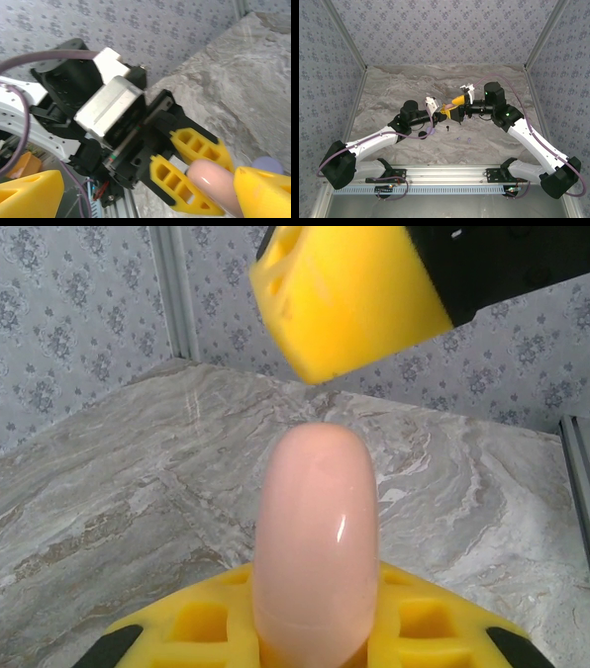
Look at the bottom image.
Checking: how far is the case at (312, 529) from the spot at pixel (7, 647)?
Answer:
38.3 cm
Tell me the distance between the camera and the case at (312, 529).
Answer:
5.8 cm
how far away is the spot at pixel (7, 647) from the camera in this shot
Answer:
32.1 cm
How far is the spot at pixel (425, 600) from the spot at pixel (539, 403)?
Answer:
67.2 cm
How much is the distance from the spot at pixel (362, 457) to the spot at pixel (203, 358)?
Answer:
84.3 cm
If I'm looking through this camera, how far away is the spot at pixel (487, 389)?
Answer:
64.0 cm
